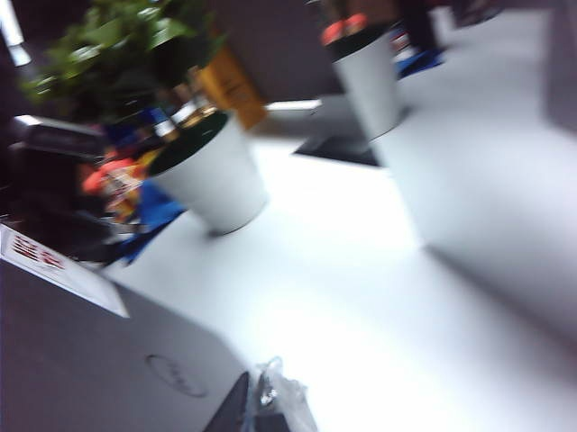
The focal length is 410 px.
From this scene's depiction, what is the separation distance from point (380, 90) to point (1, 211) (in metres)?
0.474

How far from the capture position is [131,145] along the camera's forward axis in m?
0.761

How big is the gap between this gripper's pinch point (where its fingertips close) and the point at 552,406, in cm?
22.5

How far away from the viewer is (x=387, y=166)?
0.541 metres

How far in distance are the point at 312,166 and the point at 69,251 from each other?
0.396 meters

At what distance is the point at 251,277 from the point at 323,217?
0.118 metres

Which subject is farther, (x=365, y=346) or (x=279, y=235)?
(x=279, y=235)

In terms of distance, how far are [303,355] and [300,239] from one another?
0.176m

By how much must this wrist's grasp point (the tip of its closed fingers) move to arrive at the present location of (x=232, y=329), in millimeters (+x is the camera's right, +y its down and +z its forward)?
(-58, 87, 347)

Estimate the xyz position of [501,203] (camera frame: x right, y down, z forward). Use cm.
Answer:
(19.4, -1.0, 38.4)

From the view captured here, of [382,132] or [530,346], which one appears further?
[382,132]

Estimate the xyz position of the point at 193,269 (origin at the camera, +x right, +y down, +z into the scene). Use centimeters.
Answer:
(-14.7, 8.0, 60.0)

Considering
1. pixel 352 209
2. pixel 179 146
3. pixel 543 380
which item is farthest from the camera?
pixel 179 146

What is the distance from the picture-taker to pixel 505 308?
30.0 centimetres

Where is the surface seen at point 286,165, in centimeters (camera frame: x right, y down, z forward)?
(-1.3, -8.7, 71.8)

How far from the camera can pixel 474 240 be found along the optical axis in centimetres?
36.6

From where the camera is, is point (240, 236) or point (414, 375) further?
point (240, 236)

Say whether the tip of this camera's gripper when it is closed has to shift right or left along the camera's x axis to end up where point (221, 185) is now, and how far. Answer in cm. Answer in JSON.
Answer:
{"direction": "left", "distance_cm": 8.7}

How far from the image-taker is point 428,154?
20.18 inches

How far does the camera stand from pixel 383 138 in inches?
23.89

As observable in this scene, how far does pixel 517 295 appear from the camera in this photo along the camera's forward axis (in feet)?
0.992

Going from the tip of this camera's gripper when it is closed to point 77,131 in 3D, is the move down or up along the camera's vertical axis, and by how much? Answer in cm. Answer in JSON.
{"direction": "up", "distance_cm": 11.3}

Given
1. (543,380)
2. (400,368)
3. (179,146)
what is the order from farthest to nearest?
(179,146), (400,368), (543,380)

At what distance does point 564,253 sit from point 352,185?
0.909ft

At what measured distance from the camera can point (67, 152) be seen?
1.212 ft

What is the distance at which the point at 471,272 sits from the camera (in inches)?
13.42

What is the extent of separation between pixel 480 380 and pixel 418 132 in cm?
37.3
